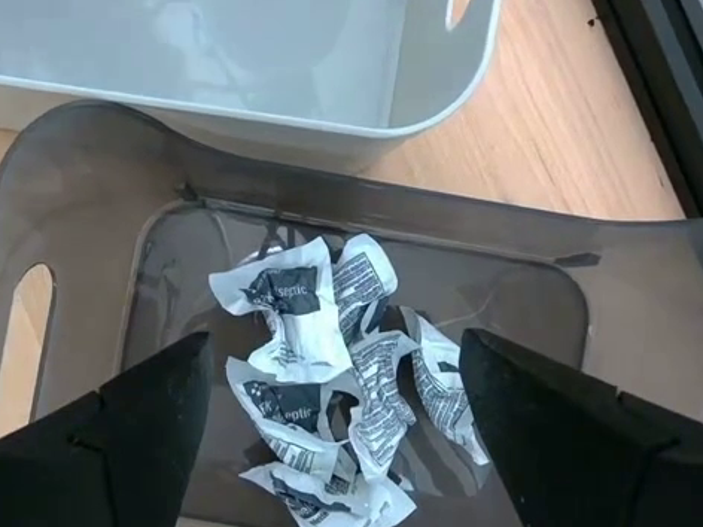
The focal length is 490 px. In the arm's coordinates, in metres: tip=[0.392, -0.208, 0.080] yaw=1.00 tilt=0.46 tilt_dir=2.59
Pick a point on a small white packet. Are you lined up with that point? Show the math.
Small white packet: pixel (280, 286)
Where the gripper would land: (321, 337)
Offset right in the image ≈ -0.014 m
Offset up in the image ≈ 0.017 m
Image right, in the arm's axes = (cos(yaw), sin(yaw)) = (cos(1.00), sin(1.00)) = (0.540, 0.841)
Image up, in the arm's axes = (-sin(yaw), cos(yaw)) = (-0.841, 0.540)
Move = offset right × image right + offset up × image up = -0.014 × (0.540, 0.841) + 0.017 × (-0.841, 0.540) = (-0.022, -0.003) m
New position = tip + move = (0.392, -0.208) + (-0.022, -0.003) = (0.370, -0.211) m
Distance to move = √((-0.022)² + (-0.003)²) = 0.022 m
Lined up (within 0.02 m)? 0.022 ≥ 0.02, so no
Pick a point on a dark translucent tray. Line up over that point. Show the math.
Dark translucent tray: pixel (131, 209)
Where the gripper would land: (321, 337)
Offset right in the image ≈ -0.071 m
Offset up in the image ≈ 0.048 m
Image right, in the arm's axes = (cos(yaw), sin(yaw)) = (cos(1.00), sin(1.00)) = (0.540, 0.841)
Image up, in the arm's axes = (-sin(yaw), cos(yaw)) = (-0.841, 0.540)
Move = offset right × image right + offset up × image up = -0.071 × (0.540, 0.841) + 0.048 × (-0.841, 0.540) = (-0.079, -0.034) m
New position = tip + move = (0.392, -0.208) + (-0.079, -0.034) = (0.313, -0.242) m
Distance to move = √((-0.079)² + (-0.034)²) = 0.086 m
Already lined up (within 0.02 m)? 0.086 ≥ 0.02, so no
